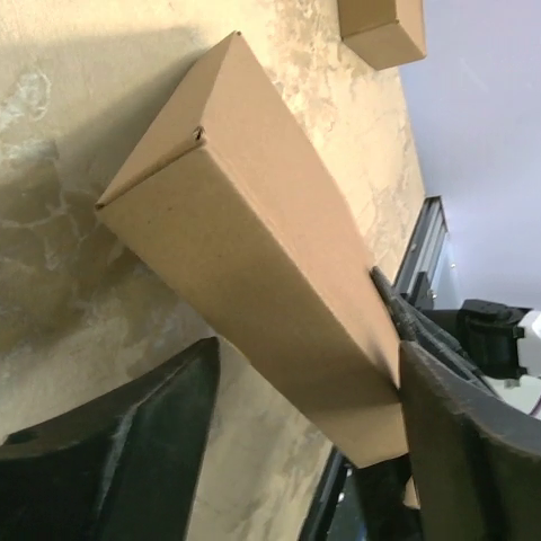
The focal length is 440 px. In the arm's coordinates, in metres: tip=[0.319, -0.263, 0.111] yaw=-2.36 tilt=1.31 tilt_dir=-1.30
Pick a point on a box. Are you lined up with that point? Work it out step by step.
Box: at (382, 30)
Going straight down, the gripper lands at: (306, 346)
Offset right in the picture ≈ 0.238 m
Offset up in the picture ≈ 0.309 m
Picture right, in the arm's axes = (cos(yaw), sin(yaw)) = (cos(-2.36), sin(-2.36)) = (-0.710, -0.704)
Picture up, in the arm's axes = (-sin(yaw), cos(yaw)) = (0.704, -0.710)
Move = offset right · picture right + offset up · picture up = 0.238 · (-0.710, -0.704) + 0.309 · (0.704, -0.710) = (0.049, -0.387) m
Goal = tip + move = (0.319, -0.263) + (0.049, -0.387) = (0.368, -0.650) m
Distance to move = √(0.049² + (-0.387)²) = 0.390 m
Lined up (within 0.02 m)? 0.390 ≥ 0.02, so no
